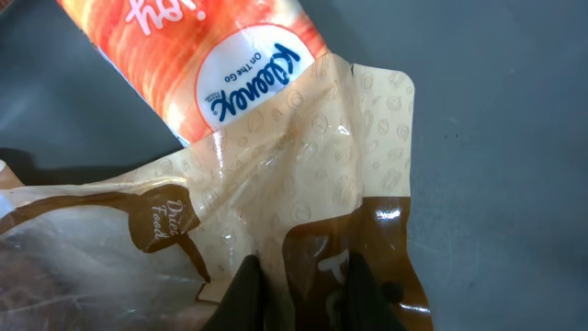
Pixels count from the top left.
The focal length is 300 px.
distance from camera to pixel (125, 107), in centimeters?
10.7 centimeters or so.
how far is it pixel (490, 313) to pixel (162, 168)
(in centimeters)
My estimate is 13.5 centimeters.
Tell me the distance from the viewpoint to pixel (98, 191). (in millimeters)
Roughly 99 millimeters.
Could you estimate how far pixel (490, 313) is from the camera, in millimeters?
Pixel (490, 313) sits about 116 millimeters away.
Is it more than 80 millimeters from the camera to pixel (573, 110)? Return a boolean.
true
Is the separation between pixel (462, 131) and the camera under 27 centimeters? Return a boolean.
true
